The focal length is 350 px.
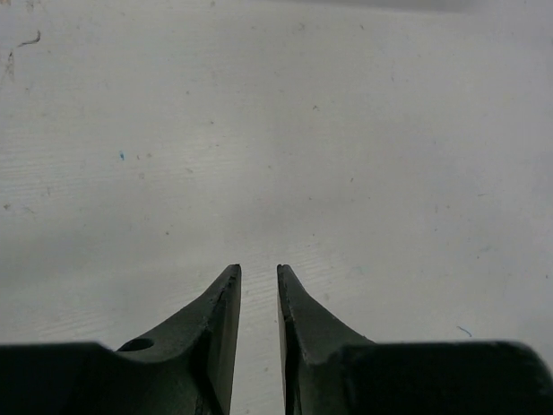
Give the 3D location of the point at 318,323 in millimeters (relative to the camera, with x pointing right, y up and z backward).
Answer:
(10, -28, -85)

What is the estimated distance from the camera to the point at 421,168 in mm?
338

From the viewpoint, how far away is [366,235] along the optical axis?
318 mm

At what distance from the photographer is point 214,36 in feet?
0.881

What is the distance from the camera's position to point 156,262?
0.843 feet

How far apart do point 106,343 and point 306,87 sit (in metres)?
0.252

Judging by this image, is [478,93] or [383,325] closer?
[383,325]

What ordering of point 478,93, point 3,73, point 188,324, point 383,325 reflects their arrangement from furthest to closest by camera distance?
point 478,93 → point 383,325 → point 3,73 → point 188,324

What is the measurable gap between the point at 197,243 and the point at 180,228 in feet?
0.057

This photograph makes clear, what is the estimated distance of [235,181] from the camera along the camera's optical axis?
276 millimetres

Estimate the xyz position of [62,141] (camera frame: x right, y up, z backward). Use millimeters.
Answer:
(-145, 45, -235)

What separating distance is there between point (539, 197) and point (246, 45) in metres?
0.367

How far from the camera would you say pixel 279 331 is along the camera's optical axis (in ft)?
0.259

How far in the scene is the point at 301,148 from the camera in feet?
0.966

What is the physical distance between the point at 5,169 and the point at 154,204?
9.4cm

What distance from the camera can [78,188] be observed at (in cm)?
23.9

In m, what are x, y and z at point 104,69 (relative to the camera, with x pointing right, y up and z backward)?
(-0.120, 0.096, -0.243)

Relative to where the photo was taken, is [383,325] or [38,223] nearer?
[38,223]

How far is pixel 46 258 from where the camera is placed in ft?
0.764

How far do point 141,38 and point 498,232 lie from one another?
39.1cm

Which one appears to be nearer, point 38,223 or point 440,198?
point 38,223

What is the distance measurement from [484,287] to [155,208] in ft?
1.127

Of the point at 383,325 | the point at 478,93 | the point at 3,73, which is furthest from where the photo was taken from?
the point at 478,93
